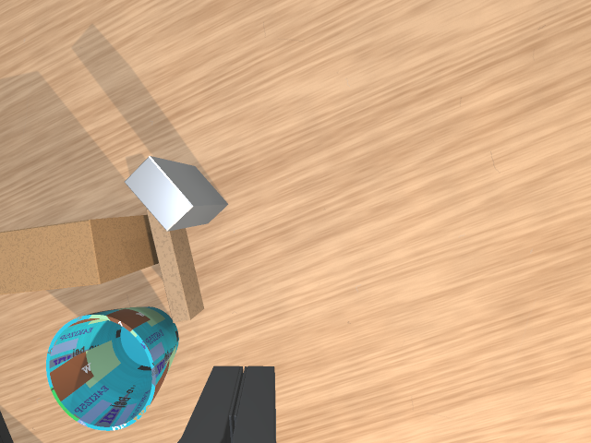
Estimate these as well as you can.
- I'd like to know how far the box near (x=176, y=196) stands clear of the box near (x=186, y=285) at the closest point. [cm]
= 0.8
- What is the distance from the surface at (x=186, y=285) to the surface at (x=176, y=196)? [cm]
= 9.8
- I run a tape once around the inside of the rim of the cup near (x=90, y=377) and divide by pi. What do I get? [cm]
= 8.9
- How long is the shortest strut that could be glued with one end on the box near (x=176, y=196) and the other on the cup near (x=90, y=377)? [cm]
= 8.3
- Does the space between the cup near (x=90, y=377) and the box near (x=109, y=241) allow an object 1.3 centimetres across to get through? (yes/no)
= yes
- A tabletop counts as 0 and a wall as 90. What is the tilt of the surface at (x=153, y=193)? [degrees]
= 0
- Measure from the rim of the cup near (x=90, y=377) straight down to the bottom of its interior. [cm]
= 6.5
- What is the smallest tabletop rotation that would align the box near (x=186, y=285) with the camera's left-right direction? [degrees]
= 78
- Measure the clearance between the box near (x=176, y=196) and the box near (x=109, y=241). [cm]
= 3.6
